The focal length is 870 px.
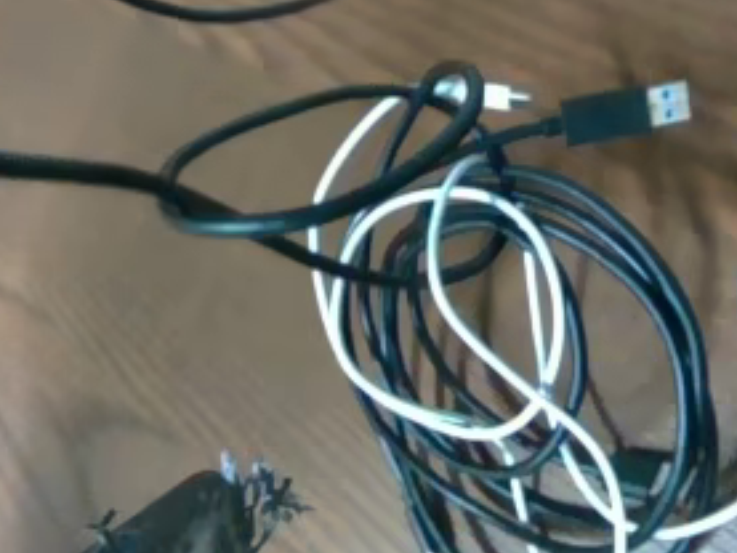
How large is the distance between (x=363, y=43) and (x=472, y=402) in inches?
7.38

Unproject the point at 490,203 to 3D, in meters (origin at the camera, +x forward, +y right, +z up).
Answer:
(0.266, 0.039, 0.023)

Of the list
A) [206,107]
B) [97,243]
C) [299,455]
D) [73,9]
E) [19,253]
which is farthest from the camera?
[73,9]

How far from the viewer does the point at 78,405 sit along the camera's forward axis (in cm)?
49.7

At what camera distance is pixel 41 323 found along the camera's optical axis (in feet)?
1.779

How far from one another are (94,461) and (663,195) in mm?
328

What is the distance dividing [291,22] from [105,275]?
176mm

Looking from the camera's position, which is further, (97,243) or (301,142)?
(97,243)

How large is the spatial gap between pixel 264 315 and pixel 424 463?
13.6 centimetres

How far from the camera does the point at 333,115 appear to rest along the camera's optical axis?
1.362ft

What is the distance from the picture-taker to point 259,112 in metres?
0.445

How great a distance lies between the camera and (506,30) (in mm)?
356

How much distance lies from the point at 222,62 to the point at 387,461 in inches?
9.84

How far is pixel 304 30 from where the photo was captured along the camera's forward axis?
0.445 meters

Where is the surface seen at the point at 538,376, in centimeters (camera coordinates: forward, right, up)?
(30.8, 6.2, -3.6)

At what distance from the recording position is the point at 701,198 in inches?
11.05

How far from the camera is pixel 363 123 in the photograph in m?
0.381

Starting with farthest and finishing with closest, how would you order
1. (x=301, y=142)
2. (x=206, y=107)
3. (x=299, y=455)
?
1. (x=206, y=107)
2. (x=301, y=142)
3. (x=299, y=455)

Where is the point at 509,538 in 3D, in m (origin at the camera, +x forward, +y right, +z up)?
(0.302, 0.050, -0.092)

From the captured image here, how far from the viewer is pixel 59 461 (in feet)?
1.628

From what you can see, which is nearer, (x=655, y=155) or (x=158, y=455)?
(x=655, y=155)

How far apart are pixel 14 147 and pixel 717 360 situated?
1.665 ft

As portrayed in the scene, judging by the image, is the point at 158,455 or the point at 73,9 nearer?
the point at 158,455
